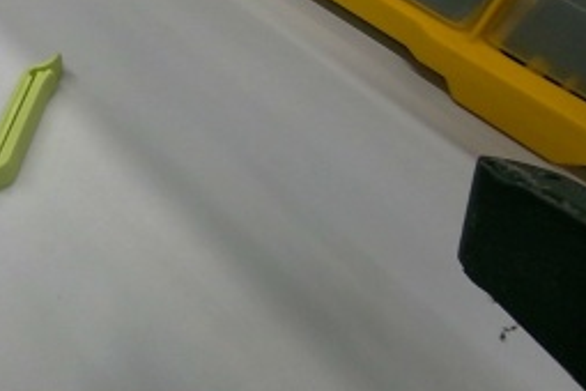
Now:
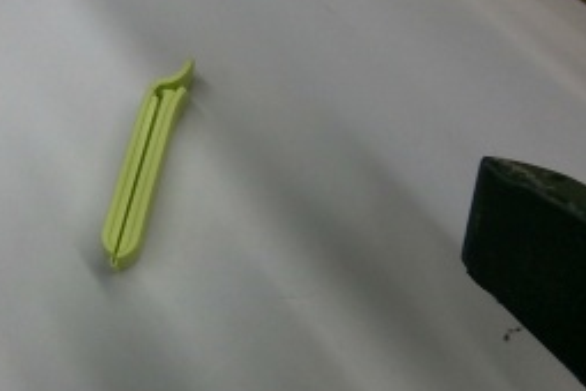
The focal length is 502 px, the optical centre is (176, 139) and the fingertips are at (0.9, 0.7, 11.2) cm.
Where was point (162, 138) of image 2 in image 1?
[32, 99]
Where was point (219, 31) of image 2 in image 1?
[84, 41]
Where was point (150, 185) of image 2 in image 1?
[21, 126]
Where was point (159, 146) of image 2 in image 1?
[30, 103]
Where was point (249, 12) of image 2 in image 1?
[107, 29]
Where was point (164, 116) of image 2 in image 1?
[35, 87]
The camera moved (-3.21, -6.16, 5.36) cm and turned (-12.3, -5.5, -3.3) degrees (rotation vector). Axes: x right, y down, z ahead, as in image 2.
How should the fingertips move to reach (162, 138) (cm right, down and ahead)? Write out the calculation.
Same point in image 1: (32, 99)
Lens distortion: small
Corrected for the turn = (32, 99) rotated by (12.3, 5.5, 3.3) degrees = (84, -18)
Disparity in y = -18 − 138 = -156 px
Pixels from centre = -18 − 139 = -157 px
Depth = (focal length × move down − pixels from centre × move ahead) / disparity = (502 × (-6.16) − (-157) × 5.36) / (-156) = (-3092.32 − (-841.52)) / (-156) = -2250.8 / (-156) = 14.4 cm
Right of the camera = (x − centre x) × depth / focal length = (162 − 176) × 14.4 / 502 = -0.4 cm
Down from the camera = (y − centre y) × depth / focal length = (138 − 139) × 14.4 / 502 = 0.0 cm
From the fingertips = (right, down, depth) − fingertips = (-0.4, 0.0, 14.4) − (0.9, 0.7, 11.2) = (-1.3, -0.7, 3.2) cm
If I closed now, would that point be between the fingertips? no
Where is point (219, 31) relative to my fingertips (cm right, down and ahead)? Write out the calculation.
Same point in image 1: (84, 41)
Lens distortion: small
Corrected for the turn = (84, 41) rotated by (12.3, 5.5, 3.3) degrees = (138, -80)
Disparity in y = -80 − 31 = -111 px
Pixels from centre = -80 − 139 = -219 px
Depth = (focal length × move down − pixels from centre × move ahead) / disparity = (502 × (-6.16) − (-219) × 5.36) / (-111) = (-3092.32 − (-1173.84)) / (-111) = -1918.48 / (-111) = 17.3 cm
Right of the camera = (x − centre x) × depth / focal length = (219 − 176) × 17.3 / 502 = 1.5 cm
Down from the camera = (y − centre y) × depth / focal length = (31 − 139) × 17.3 / 502 = -3.7 cm
From the fingertips = (right, down, depth) − fingertips = (1.5, -3.7, 17.3) − (0.9, 0.7, 11.2) = (0.6, -4.4, 6.1) cm
If I closed now, would that point be between the fingertips? no
